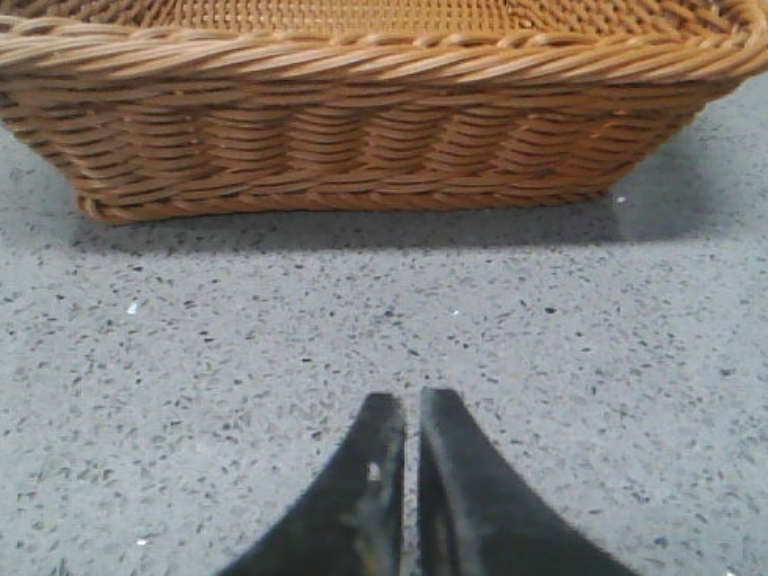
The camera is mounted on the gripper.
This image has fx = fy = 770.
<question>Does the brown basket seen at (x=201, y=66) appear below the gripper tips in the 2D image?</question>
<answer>no</answer>
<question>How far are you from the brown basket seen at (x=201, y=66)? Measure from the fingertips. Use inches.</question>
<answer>4.3 inches</answer>
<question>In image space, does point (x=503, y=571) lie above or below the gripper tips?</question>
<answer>below</answer>
